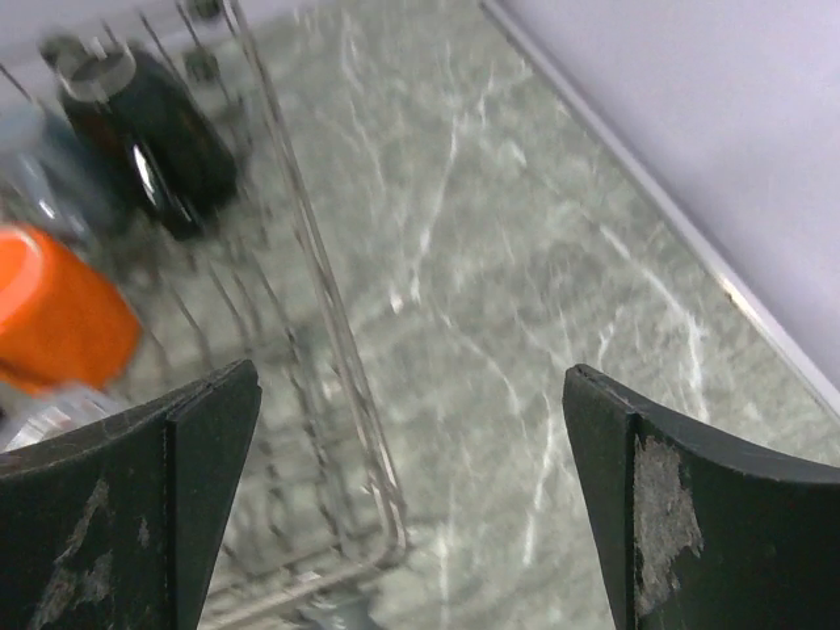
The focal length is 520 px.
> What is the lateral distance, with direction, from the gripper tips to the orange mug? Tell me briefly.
0.215 m left or so.
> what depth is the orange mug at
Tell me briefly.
Close to 0.308 m.
